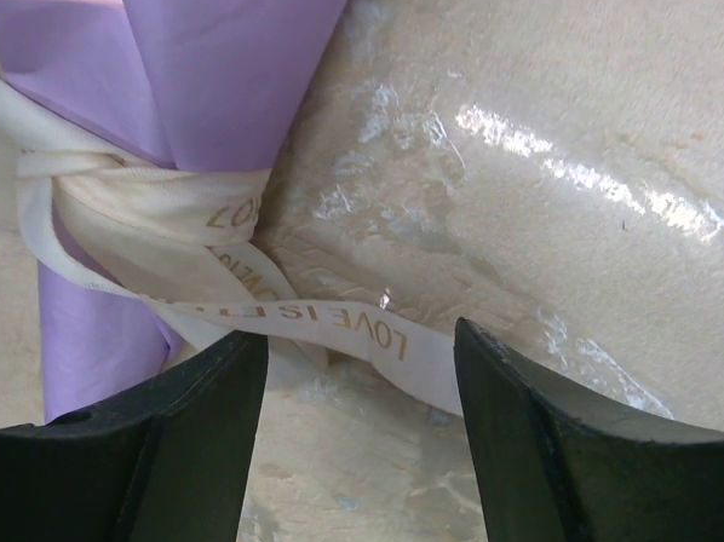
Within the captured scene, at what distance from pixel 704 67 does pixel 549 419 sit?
0.128 metres

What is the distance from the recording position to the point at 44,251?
12.5 cm

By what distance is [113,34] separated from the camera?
4.16 inches

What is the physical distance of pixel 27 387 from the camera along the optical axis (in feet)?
0.705

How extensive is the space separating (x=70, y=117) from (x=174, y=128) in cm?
2.5

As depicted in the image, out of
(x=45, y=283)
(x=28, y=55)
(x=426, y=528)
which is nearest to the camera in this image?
(x=28, y=55)

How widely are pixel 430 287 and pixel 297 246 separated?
5.0 centimetres

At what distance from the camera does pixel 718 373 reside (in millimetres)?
152

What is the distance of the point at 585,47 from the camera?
14.5cm

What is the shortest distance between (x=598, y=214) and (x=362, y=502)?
5.44 inches

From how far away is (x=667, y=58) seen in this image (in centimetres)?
14.0

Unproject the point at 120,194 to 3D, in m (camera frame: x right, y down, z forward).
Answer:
(-0.061, -0.020, 0.121)

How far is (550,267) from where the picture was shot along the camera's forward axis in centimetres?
15.7

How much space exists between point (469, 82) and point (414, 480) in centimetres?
14.4

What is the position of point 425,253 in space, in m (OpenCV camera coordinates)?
(0.022, -0.006, 0.165)

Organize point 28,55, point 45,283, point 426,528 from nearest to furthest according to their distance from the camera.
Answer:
point 28,55 → point 45,283 → point 426,528

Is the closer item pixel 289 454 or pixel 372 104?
pixel 372 104

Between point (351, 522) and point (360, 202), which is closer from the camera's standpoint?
point (360, 202)

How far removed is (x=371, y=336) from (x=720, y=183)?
0.384 feet

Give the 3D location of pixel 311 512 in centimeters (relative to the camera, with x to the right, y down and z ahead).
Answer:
(-2.1, 9.9, 19.3)

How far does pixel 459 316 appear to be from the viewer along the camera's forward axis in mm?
167

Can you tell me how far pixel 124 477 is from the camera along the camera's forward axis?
0.061m

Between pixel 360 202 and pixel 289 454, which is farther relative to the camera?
pixel 289 454
